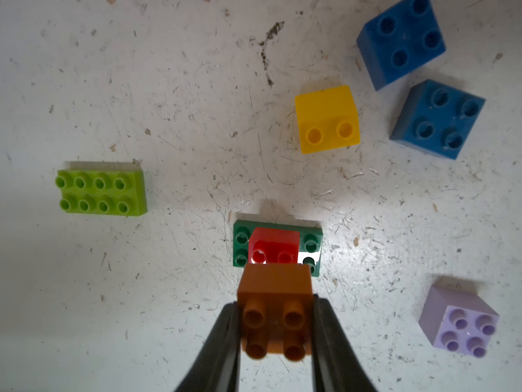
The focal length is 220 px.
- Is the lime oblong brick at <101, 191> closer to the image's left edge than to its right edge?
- Yes
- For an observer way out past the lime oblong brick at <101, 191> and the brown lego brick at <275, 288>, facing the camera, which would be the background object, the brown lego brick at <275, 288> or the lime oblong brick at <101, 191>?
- The brown lego brick
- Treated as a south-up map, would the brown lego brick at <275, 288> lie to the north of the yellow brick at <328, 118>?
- Yes
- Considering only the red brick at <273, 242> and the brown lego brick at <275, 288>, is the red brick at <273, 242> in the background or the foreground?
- The background
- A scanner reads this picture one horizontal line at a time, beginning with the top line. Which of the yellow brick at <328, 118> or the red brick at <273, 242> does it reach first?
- The yellow brick
